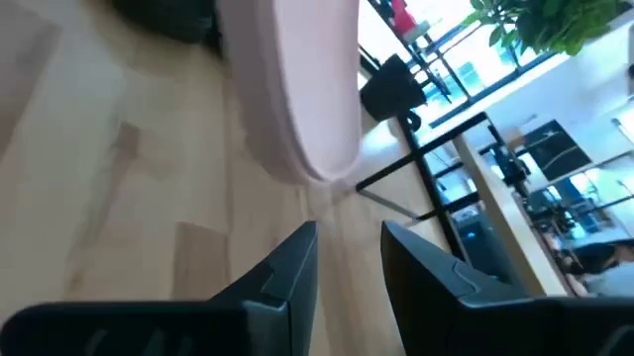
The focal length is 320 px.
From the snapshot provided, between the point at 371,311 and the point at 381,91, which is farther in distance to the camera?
the point at 381,91

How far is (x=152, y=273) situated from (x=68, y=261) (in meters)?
0.039

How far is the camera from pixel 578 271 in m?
2.573

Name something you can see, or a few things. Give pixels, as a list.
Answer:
- held slide (308, 90)

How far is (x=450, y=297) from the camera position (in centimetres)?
6.0

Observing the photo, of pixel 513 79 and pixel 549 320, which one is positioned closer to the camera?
pixel 549 320

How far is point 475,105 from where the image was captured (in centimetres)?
392.1

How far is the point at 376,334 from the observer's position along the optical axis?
0.307m

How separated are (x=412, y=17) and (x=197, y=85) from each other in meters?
2.449

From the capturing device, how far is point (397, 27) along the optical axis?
235.5 cm

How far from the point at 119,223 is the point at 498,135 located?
10.564 ft

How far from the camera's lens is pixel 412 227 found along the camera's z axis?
513mm

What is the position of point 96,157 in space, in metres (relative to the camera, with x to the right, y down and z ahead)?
(-0.127, -0.013, 0.182)

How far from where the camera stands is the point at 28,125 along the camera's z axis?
164mm

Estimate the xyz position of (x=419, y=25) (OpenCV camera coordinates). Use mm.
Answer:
(741, -1130, 2334)

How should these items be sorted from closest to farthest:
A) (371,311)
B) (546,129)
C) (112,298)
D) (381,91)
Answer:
(112,298)
(371,311)
(381,91)
(546,129)

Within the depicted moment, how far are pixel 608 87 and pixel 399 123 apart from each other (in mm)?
4263

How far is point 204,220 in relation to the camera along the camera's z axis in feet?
0.718
